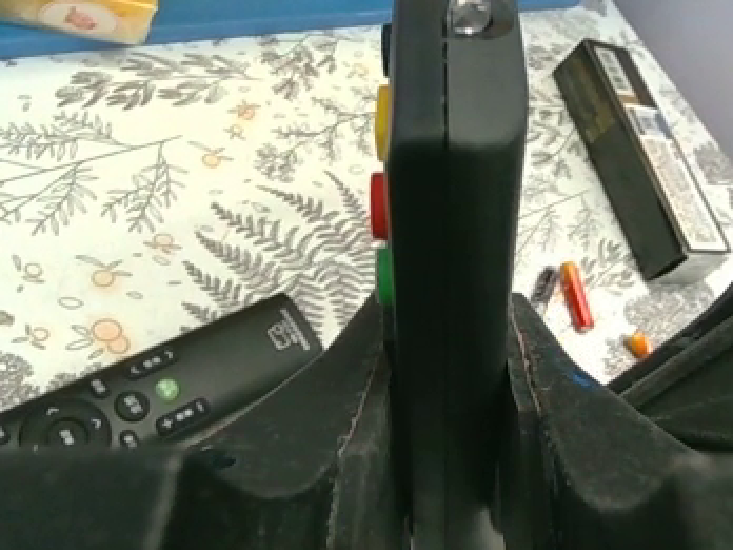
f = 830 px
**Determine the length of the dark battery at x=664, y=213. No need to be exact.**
19 centimeters

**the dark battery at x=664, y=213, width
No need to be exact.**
6 centimeters

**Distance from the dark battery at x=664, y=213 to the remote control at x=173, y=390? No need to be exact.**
34 centimeters

